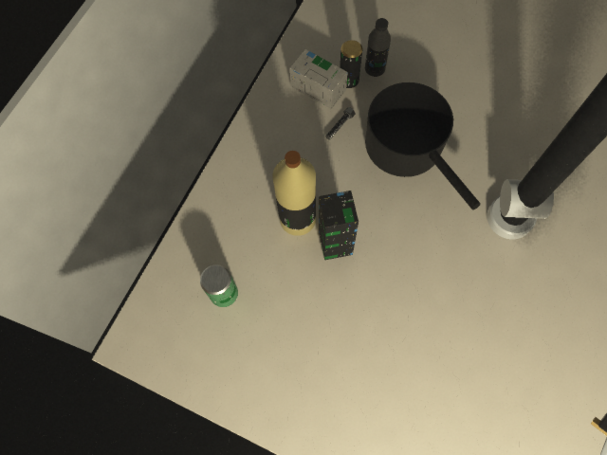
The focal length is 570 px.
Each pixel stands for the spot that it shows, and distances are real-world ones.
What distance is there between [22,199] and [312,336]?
75.1 centimetres

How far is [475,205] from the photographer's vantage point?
1.22 metres

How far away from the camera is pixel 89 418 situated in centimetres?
193.1

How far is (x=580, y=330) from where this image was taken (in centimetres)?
125.9

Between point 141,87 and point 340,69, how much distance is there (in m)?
0.59

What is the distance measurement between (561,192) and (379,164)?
0.44 meters

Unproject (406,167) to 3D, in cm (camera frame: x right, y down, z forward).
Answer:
(24.5, -14.3, 135.3)

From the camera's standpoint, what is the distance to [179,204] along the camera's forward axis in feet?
7.26

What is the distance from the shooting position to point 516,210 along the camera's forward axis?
4.008 feet

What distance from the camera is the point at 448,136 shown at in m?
1.34

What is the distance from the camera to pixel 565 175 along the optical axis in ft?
3.51

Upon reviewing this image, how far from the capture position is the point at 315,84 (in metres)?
1.43

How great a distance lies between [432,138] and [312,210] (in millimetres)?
400

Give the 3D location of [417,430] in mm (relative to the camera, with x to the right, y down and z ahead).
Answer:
(240, 426, 1191)

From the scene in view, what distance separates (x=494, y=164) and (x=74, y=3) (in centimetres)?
210.6

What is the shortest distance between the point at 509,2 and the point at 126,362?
4.540 feet

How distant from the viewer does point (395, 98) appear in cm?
141.6

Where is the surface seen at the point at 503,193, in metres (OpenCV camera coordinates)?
(0.446, -0.075, 1.270)
